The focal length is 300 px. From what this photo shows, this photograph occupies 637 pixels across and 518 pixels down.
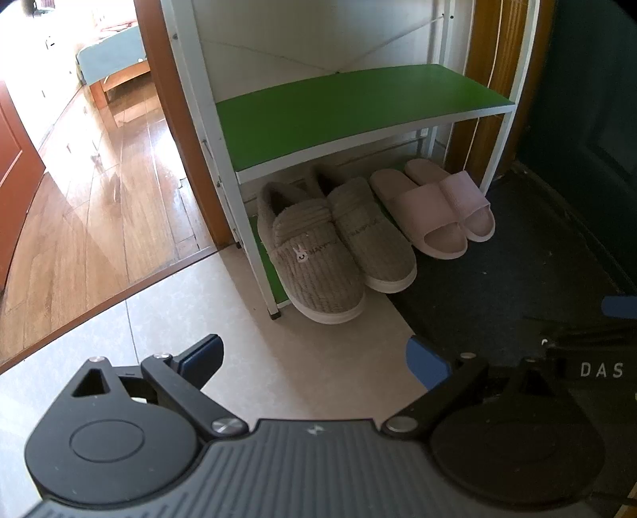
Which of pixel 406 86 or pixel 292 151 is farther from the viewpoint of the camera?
pixel 406 86

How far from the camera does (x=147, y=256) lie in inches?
22.28

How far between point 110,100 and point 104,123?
0.502 m

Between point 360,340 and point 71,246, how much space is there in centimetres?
77.4

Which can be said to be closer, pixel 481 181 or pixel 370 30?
pixel 370 30

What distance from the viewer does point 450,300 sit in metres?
0.488

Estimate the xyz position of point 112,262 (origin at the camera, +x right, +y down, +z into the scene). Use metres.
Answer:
(-0.476, -0.011, 0.558)

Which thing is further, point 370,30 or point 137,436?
point 370,30

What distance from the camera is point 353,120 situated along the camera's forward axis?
0.296 metres

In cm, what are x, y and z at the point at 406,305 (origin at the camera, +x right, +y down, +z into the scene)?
(14.8, 6.6, 48.9)

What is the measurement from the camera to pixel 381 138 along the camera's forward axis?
0.292 meters

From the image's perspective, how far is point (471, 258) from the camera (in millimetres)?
538

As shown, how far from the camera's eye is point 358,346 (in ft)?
1.486

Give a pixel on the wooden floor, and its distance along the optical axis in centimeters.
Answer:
(100, 199), 69.7 centimeters

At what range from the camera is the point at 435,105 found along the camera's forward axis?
1.080 feet

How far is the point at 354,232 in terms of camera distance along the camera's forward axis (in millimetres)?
416

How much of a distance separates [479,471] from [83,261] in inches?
31.98

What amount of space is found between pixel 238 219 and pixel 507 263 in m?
0.530
